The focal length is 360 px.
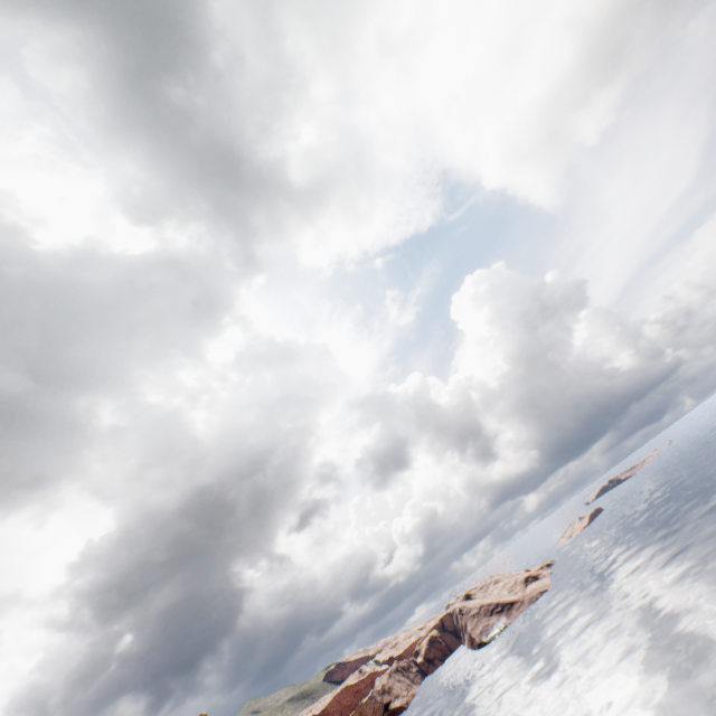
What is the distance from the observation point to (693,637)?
4175 centimetres

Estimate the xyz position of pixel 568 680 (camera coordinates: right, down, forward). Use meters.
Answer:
(30.85, 47.22, 52.38)

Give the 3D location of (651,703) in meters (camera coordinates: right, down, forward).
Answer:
(30.27, 35.58, 36.91)

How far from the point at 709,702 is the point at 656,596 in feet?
99.2

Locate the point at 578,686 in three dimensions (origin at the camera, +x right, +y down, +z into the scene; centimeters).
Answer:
(3036, 4511, 4919)

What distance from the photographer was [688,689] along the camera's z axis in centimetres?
3512

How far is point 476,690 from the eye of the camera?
7481cm

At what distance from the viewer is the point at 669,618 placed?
48844 millimetres

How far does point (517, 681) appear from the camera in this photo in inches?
2539

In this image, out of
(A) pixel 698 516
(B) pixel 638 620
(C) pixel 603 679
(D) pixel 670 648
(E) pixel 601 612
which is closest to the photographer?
(D) pixel 670 648

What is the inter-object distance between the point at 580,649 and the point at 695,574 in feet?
70.7

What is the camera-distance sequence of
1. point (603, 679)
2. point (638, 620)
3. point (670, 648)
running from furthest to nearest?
point (638, 620), point (603, 679), point (670, 648)

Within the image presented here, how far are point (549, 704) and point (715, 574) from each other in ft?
97.5

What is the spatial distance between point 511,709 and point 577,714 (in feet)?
58.0

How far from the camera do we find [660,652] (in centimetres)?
4334

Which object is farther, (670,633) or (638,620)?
(638,620)

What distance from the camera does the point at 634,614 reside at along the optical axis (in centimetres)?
5653

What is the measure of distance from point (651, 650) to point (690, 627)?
5.54 meters

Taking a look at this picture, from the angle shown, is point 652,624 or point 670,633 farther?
point 652,624

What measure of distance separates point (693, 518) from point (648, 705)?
58394 millimetres

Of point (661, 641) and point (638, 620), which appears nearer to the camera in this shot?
point (661, 641)

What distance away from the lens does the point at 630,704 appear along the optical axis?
128 ft

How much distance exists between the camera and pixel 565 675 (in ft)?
179
